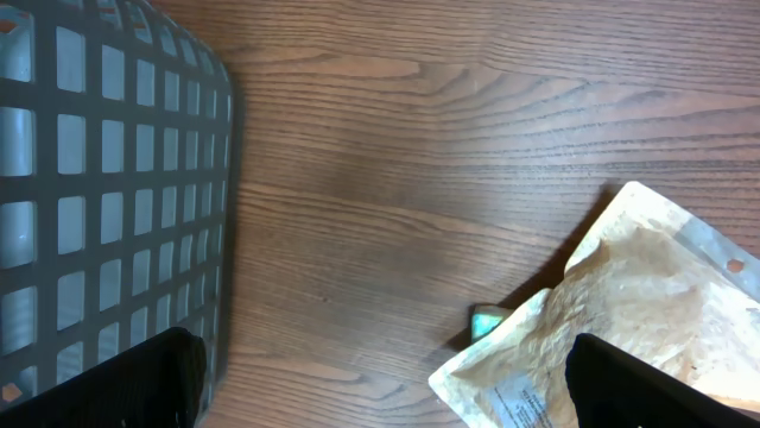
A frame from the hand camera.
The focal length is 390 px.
After img = np.fliplr(img), which side of the teal packet seen at (487, 321) is the tan paper pouch seen at (643, 310) on, right or left? left
Quick one: tapping the teal packet seen at (487, 321) to move it nearer the tan paper pouch seen at (643, 310). right or left side, as seen in the image? left
